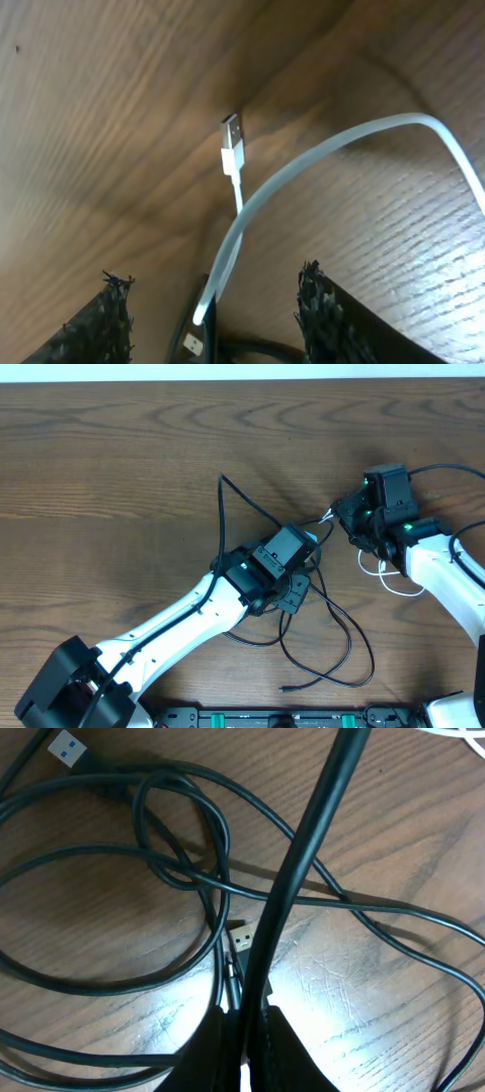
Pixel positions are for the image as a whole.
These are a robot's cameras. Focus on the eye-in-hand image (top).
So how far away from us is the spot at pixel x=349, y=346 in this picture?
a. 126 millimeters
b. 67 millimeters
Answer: b.
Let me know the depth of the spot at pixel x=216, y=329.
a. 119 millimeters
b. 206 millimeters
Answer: b.
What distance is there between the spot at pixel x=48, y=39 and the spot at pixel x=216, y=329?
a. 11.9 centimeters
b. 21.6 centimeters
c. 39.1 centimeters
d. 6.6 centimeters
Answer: b.
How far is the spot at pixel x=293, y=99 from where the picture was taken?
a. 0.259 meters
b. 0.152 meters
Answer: b.
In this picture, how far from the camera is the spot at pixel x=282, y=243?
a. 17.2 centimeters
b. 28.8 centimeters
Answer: a.
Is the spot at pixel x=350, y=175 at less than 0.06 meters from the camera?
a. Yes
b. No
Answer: b.
